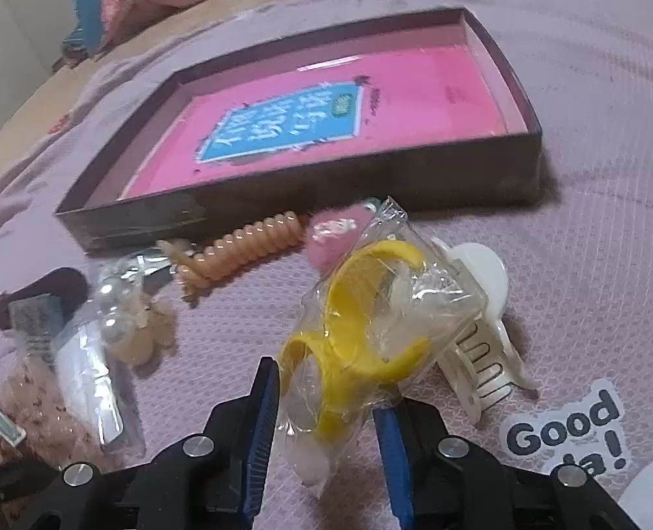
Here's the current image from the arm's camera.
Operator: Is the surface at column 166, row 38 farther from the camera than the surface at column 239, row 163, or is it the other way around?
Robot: the surface at column 166, row 38
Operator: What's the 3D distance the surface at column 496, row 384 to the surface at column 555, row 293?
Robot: 4.7 cm
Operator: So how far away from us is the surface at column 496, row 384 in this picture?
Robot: 13.2 cm
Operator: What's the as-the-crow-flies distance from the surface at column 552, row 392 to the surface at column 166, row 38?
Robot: 102.3 cm
